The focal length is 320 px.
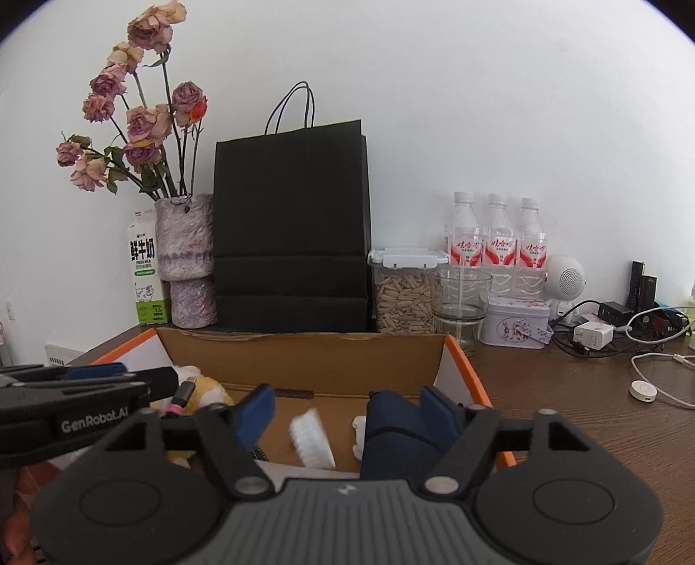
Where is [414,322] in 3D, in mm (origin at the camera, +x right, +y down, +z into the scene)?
(100, 14, 487)

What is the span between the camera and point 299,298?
1.629 ft

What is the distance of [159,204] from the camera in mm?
479

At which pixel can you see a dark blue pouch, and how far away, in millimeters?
(391, 430), 186 millimeters

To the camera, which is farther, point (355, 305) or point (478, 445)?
point (355, 305)

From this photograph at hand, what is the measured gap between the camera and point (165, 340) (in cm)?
33.9

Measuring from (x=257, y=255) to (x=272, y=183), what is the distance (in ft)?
0.381

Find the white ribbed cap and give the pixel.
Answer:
[311,439]

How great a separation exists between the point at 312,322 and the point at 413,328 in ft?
0.511

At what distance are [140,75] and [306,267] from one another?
707 millimetres

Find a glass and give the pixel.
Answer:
(461, 300)

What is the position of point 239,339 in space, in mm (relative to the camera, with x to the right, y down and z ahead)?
(-115, 27, 326)

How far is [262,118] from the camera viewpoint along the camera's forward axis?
20.80 inches

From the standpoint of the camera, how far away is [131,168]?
50.6cm

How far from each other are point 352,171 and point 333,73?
25.9 centimetres

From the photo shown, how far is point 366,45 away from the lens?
1.500 ft

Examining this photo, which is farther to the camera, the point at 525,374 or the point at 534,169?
the point at 534,169

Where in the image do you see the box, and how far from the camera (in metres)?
(304,361), 0.325 metres

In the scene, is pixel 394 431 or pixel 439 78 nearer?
pixel 394 431

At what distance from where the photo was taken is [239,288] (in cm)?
51.0

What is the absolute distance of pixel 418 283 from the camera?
466 mm
